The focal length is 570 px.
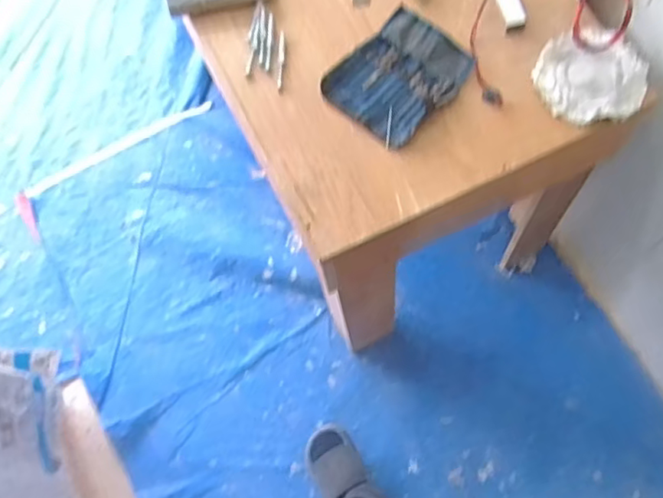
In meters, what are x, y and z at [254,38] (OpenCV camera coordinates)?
(-0.121, -0.338, 0.975)

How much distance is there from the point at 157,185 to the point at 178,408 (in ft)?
1.98

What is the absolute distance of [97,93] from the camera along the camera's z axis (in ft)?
5.76

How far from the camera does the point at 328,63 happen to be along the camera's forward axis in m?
0.95

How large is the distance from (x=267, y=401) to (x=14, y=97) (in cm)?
117.3

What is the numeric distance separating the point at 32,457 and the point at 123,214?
2.169 ft

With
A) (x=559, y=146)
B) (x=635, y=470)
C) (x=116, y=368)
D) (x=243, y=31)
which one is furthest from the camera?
(x=116, y=368)

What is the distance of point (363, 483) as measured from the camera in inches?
46.11

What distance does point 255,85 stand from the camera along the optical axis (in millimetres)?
945

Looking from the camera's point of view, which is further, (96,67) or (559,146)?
(96,67)

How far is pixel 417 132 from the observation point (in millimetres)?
886

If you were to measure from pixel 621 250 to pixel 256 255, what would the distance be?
89.1 cm

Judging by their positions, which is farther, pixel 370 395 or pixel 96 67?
pixel 96 67

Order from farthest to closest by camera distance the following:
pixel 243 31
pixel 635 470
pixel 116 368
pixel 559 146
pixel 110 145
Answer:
pixel 110 145 → pixel 116 368 → pixel 635 470 → pixel 243 31 → pixel 559 146

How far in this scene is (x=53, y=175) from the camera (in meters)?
1.65

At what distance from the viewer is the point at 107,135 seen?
1698mm

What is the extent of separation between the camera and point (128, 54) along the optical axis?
1.80 metres

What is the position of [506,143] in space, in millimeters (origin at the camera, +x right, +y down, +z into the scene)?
(265, -158, 852)

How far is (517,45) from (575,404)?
0.82 metres

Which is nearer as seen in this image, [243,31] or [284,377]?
[243,31]

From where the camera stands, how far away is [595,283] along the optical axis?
1352 millimetres

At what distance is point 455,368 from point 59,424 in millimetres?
922

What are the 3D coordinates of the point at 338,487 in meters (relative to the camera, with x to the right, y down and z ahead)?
(0.015, 0.522, 1.207)
